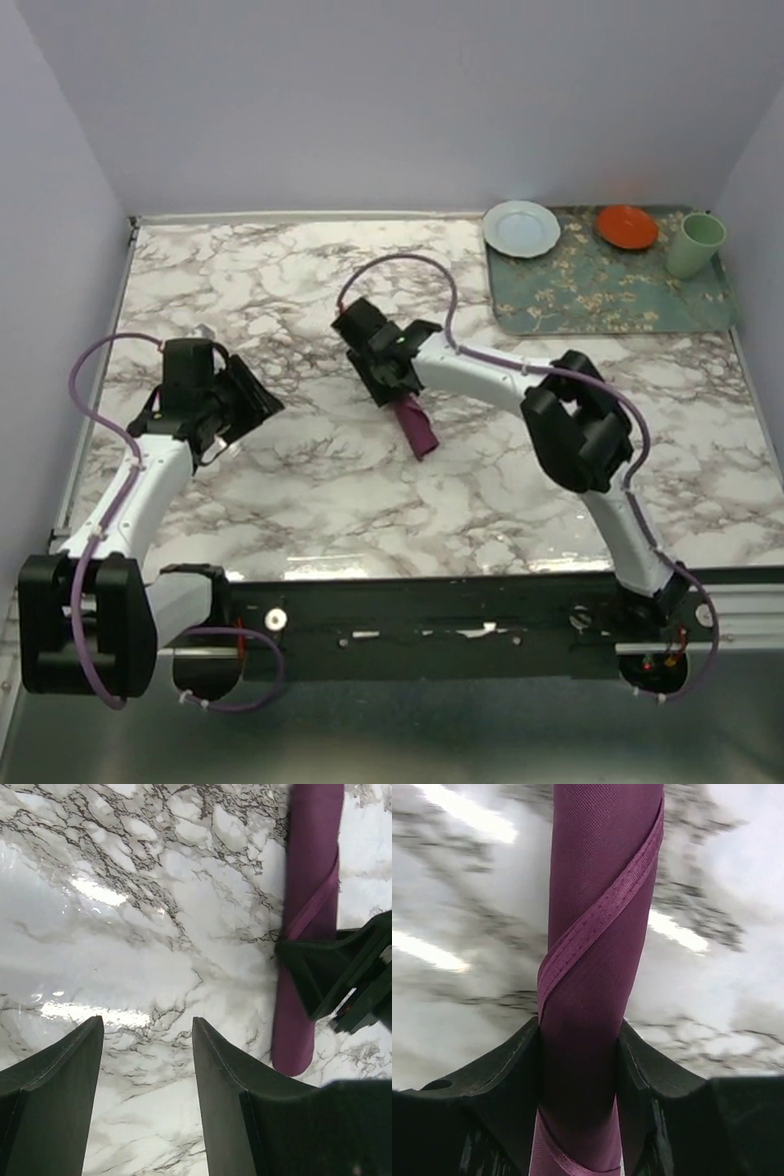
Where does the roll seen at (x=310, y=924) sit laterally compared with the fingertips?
5.3 in to the right
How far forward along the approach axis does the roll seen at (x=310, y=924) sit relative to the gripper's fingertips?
5.2 in
